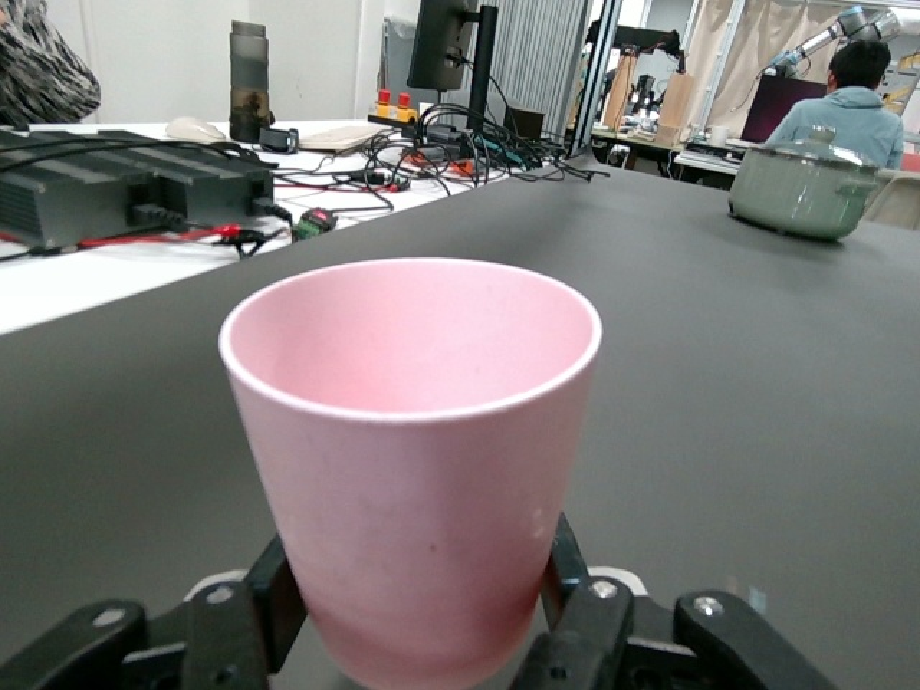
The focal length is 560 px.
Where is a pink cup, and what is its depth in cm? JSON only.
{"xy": [410, 391], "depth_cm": 14.3}
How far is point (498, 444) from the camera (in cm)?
8.2
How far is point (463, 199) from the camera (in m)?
0.897
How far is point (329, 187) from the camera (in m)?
0.848
